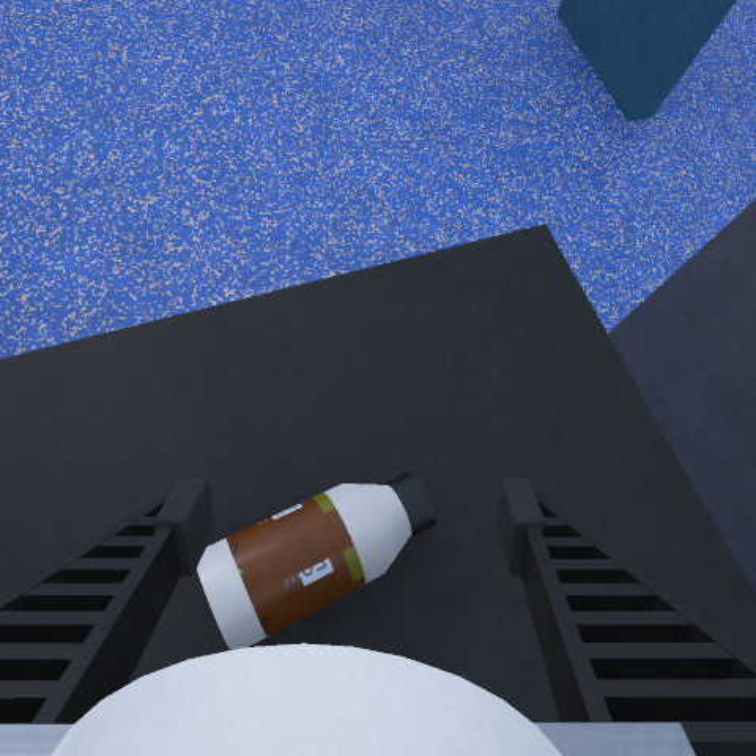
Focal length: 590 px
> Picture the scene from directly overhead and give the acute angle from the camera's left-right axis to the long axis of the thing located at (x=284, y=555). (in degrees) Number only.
27
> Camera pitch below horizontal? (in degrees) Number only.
66
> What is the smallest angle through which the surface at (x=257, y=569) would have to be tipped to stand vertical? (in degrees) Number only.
84
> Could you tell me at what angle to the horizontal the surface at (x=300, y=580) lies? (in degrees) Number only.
24
